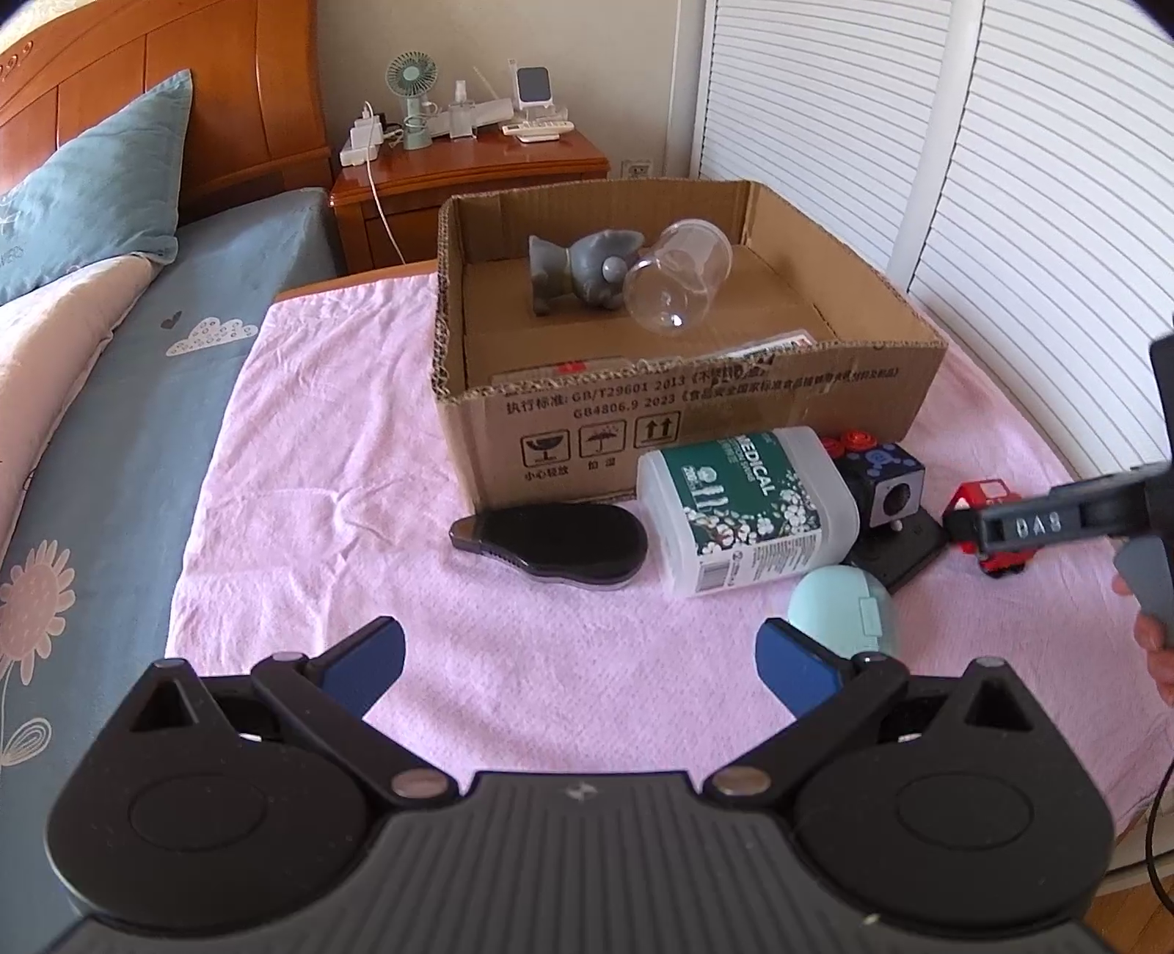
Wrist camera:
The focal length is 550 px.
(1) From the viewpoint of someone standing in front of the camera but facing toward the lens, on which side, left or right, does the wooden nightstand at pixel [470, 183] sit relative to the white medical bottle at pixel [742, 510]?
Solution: right
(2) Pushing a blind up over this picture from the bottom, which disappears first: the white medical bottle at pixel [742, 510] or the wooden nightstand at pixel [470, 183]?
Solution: the white medical bottle
